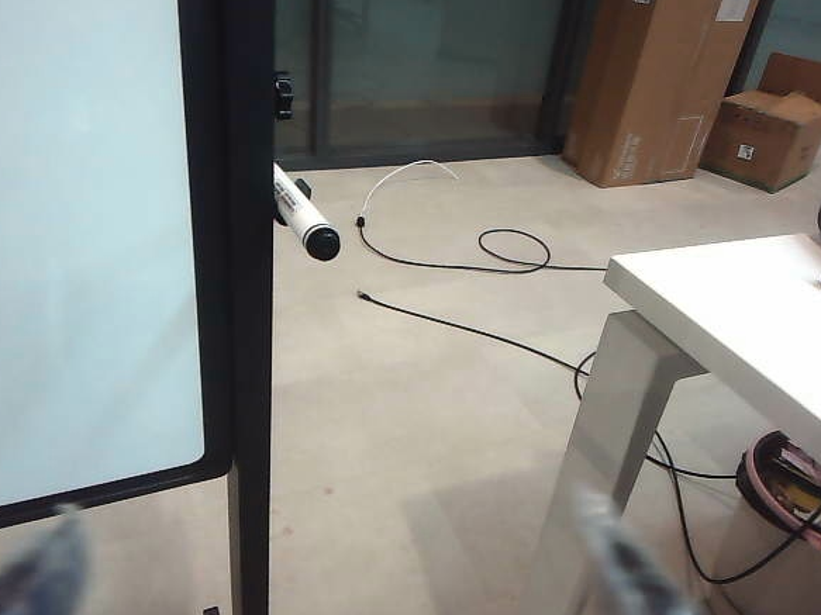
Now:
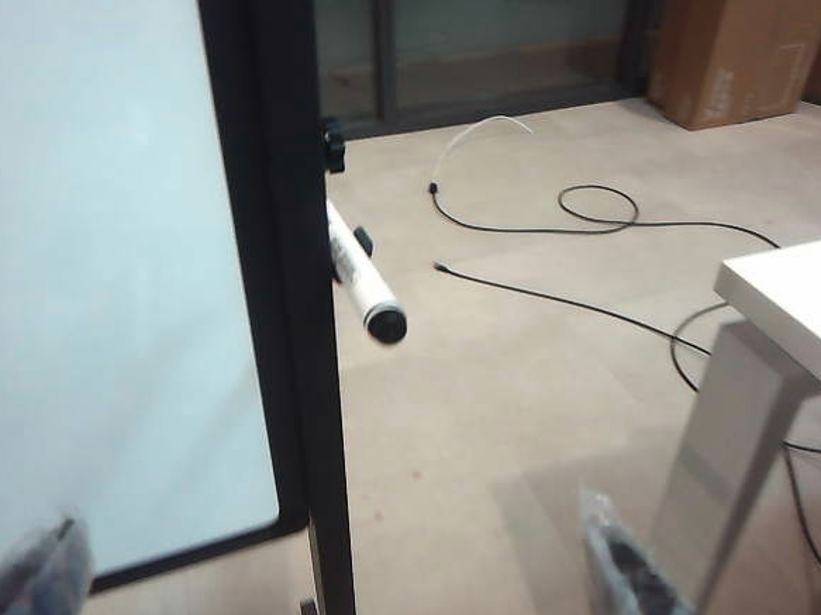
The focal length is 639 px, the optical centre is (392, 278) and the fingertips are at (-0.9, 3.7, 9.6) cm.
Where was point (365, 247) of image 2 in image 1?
[305, 192]
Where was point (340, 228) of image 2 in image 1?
[282, 177]
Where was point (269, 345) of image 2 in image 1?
[210, 266]
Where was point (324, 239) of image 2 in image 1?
[270, 173]
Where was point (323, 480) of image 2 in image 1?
[248, 419]
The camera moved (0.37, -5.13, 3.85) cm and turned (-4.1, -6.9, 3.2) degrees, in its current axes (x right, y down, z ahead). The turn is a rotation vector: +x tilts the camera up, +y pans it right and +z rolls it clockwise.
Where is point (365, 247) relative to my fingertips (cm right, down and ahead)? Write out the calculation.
Match in image 1: (305, 192)
Lens distortion: small
With the camera's turn undone = (305, 192) rotated by (4.1, 6.9, -3.2) degrees = (376, 149)
Shift in y = 149 - 247 = -98 px
Pixels from centre = 149 - 278 = -129 px
Depth = (focal length · move down - pixels from centre · move ahead) / shift = (639 · (-5.13) - (-129) · 3.85) / (-98) = (-3278.07 - (-496.65)) / (-98) = -2781.42 / (-98) = 28.4 cm
Right of the camera = (x - centre x) · depth / focal length = (365 - 392) · 28.4 / 639 = -1.2 cm
Down from the camera = (y - centre y) · depth / focal length = (247 - 278) · 28.4 / 639 = -1.4 cm
Offset = (right, down, depth) - fingertips = (-1.2, -1.4, 28.4) - (-0.9, 3.7, 9.6) = (-0.3, -5.1, 18.8) cm
Between the fingers? no
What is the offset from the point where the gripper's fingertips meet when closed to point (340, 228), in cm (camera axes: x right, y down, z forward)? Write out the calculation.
Match in image 1: (282, 177)
Lens distortion: small
With the camera's turn undone = (282, 177) rotated by (4.1, 6.9, -3.2) degrees = (352, 135)
Shift in y = 135 - 228 = -93 px
Pixels from centre = 135 - 278 = -143 px
Depth = (focal length · move down - pixels from centre · move ahead) / shift = (639 · (-5.13) - (-143) · 3.85) / (-93) = (-3278.07 - (-550.55)) / (-93) = -2727.52 / (-93) = 29.3 cm
Right of the camera = (x - centre x) · depth / focal length = (340 - 392) · 29.3 / 639 = -2.4 cm
Down from the camera = (y - centre y) · depth / focal length = (228 - 278) · 29.3 / 639 = -2.3 cm
Offset = (right, down, depth) - fingertips = (-2.4, -2.3, 29.3) - (-0.9, 3.7, 9.6) = (-1.5, -6.0, 19.7) cm
Between the fingers? no
